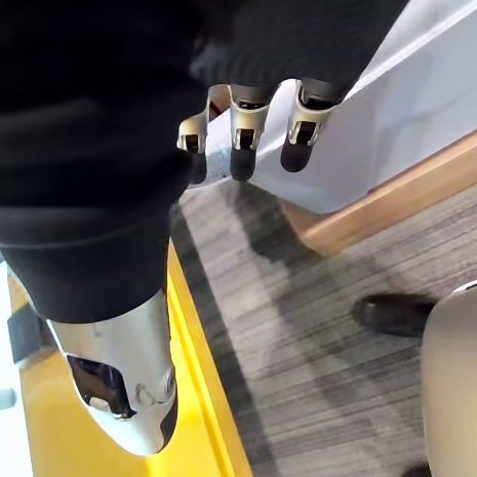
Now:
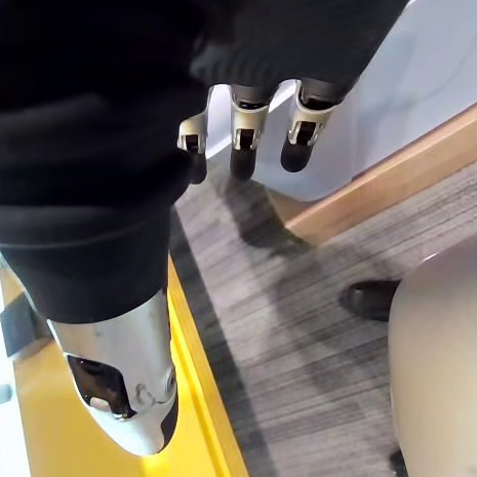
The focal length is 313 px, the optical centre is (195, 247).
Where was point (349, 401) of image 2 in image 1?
[360, 417]
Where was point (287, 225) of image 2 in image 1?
[301, 236]
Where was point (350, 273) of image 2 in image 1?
[362, 286]
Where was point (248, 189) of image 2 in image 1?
[259, 199]
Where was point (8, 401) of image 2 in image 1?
[12, 406]
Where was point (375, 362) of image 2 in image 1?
[389, 377]
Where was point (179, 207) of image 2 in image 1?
[187, 215]
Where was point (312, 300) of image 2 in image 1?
[323, 312]
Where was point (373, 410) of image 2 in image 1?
[386, 427]
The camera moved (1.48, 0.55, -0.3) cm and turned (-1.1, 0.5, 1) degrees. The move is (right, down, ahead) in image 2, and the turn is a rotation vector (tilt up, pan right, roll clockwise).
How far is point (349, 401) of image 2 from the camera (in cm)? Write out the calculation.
Match in image 1: (360, 417)
Lens distortion: small
Corrected for the turn = (360, 417) rotated by (1.1, -0.5, -1) degrees = (358, 406)
Parallax in x = 358 - 349 = 9 px, too small to triangulate
Depth ≈ 54.2 cm
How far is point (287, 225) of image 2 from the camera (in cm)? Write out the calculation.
Match in image 1: (301, 236)
Lens distortion: small
Corrected for the turn = (301, 236) rotated by (1.1, -0.5, -1) degrees = (298, 228)
Parallax in x = 298 - 287 = 11 px
Pixels from centre = 298 - 195 = 103 px
Depth = (focal length × move right - pixels from centre × move ahead) / parallax = (313 × 1.48 - 103 × (-0.3)) / 11 = (463.24 - (-30.9)) / 11 = 494.14 / 11 = 44.9 cm
